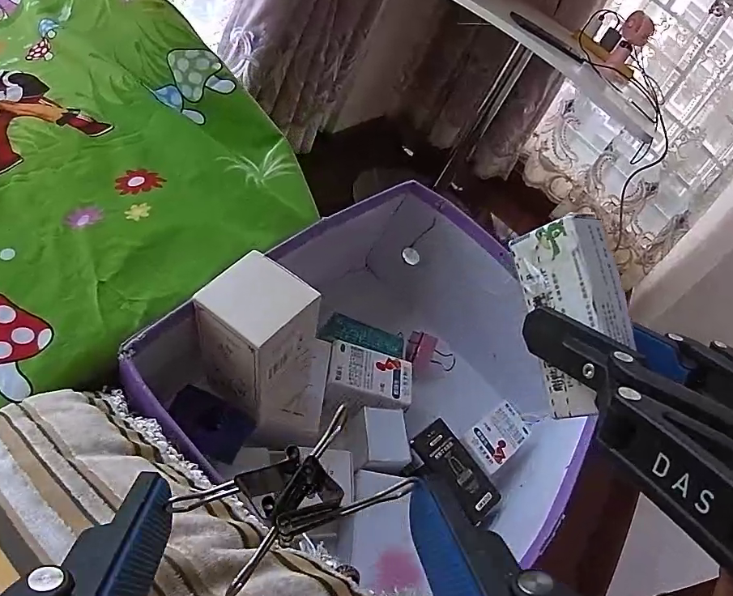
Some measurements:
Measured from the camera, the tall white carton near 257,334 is 24.7 centimetres away.
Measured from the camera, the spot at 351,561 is 28.5 centimetres away.
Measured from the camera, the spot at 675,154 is 131.1 centimetres away.
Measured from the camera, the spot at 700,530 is 8.5 centimetres away.
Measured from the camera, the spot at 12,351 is 20.8 centimetres away.
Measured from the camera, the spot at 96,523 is 12.3 centimetres away.
